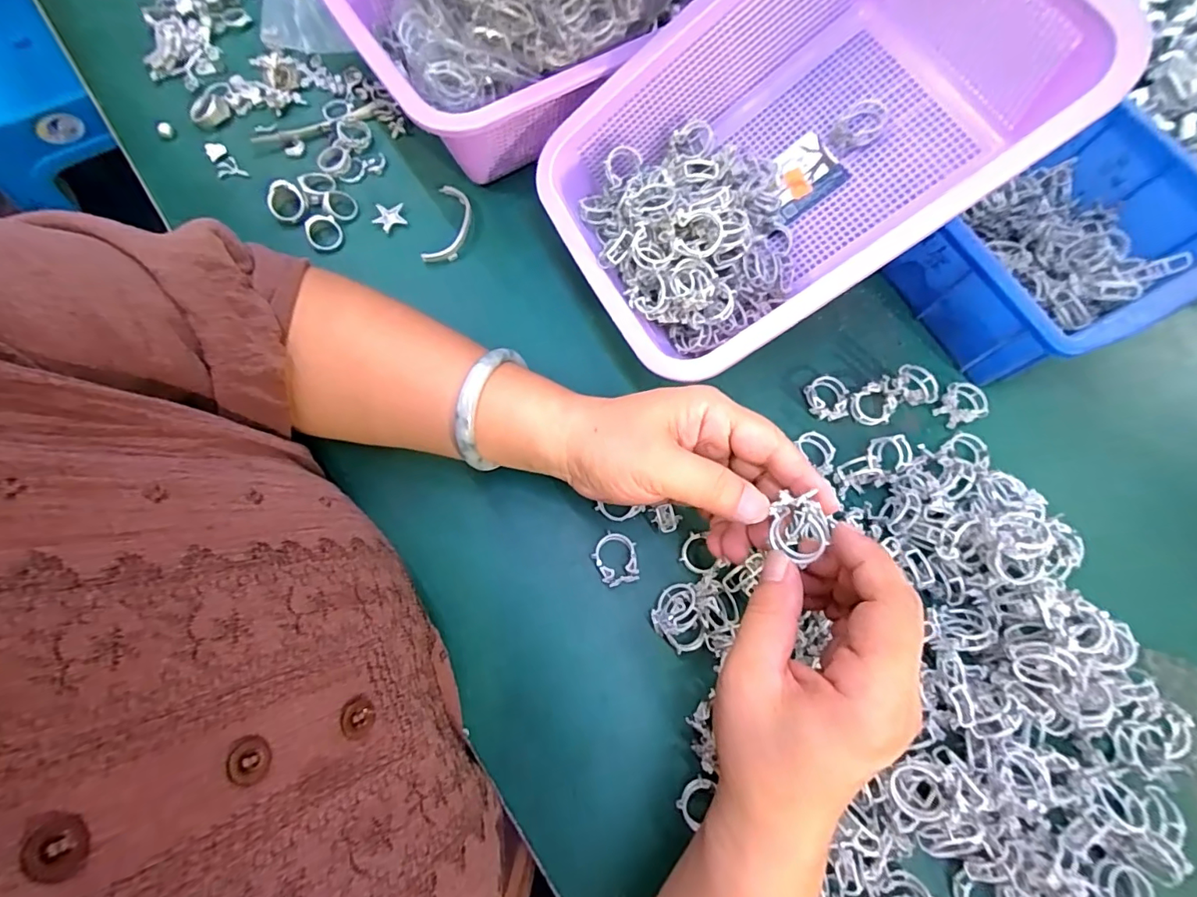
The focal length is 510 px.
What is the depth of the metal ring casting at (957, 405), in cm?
34.3
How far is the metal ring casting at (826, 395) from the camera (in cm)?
33.9
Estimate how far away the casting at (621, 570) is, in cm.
30.4
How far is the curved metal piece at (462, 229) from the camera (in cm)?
37.1
